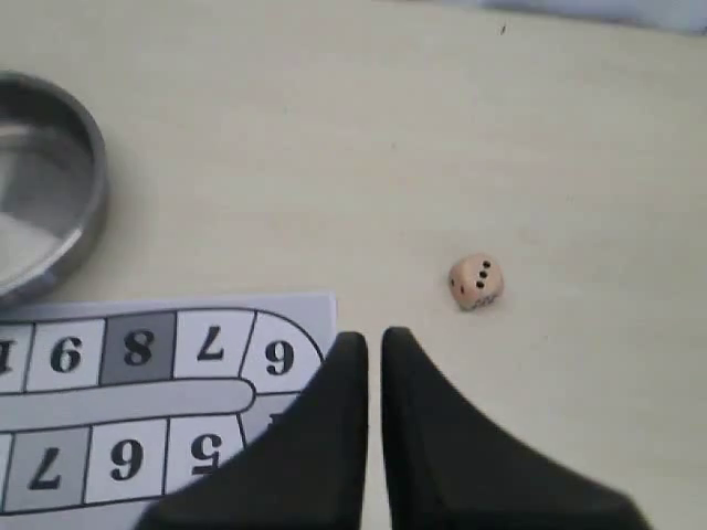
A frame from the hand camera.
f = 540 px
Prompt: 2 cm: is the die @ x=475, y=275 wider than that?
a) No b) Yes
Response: b) Yes

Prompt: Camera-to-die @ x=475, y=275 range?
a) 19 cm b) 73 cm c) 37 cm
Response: c) 37 cm

